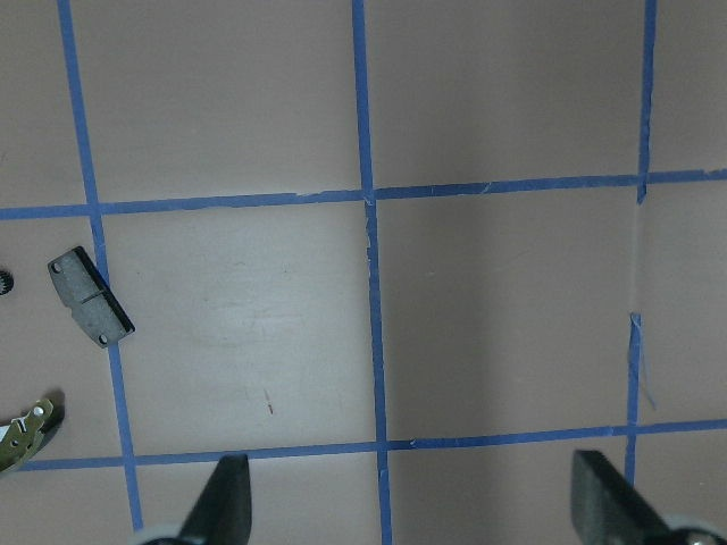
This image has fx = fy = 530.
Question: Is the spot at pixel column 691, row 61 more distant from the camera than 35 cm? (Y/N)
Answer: Y

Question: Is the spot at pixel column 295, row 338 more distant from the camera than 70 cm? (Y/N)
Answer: N

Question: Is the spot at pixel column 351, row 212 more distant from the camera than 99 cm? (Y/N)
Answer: N

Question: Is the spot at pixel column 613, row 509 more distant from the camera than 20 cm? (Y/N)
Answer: N

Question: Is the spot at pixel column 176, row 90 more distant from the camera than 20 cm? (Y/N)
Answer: Y

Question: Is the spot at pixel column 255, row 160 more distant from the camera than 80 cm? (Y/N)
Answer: N

